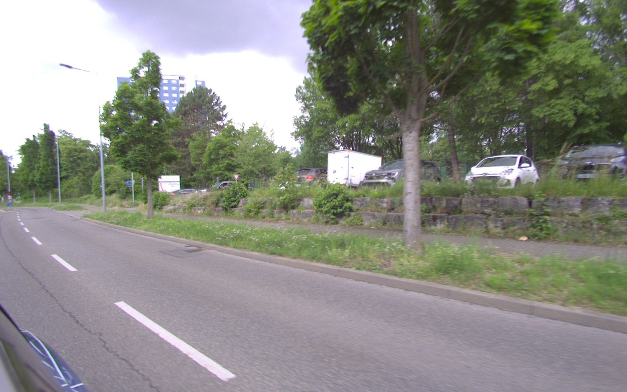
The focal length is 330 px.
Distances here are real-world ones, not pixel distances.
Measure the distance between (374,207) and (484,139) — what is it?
70.1 feet

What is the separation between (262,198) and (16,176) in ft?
254

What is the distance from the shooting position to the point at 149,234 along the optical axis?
12.8 m

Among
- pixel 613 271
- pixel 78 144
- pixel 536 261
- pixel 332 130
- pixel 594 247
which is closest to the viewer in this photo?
pixel 613 271

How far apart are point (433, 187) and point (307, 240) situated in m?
5.09

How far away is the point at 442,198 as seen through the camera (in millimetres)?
9929

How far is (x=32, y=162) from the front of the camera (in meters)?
59.5

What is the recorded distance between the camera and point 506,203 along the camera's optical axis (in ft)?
28.7

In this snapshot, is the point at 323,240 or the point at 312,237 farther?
the point at 312,237

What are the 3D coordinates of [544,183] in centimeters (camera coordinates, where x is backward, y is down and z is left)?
(-886, -31, -641)

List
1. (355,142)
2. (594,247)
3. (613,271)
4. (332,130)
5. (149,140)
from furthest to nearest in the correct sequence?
(355,142) → (332,130) → (149,140) → (594,247) → (613,271)

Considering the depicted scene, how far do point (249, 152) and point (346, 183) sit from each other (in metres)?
32.3

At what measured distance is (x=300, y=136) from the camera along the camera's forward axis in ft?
108

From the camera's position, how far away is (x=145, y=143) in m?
17.6

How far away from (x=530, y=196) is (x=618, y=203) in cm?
171

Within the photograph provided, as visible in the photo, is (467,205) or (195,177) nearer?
(467,205)

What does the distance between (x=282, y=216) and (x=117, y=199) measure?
129 ft

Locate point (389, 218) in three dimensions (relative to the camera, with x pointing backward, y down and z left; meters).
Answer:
(-10.87, 0.75, -2.71)

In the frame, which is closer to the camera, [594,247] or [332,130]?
[594,247]

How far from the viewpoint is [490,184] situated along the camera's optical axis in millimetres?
9721

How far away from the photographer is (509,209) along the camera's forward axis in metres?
8.69

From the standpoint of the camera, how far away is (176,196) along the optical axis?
91.7ft

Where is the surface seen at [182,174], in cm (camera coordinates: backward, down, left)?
(-5631, -342, 2178)
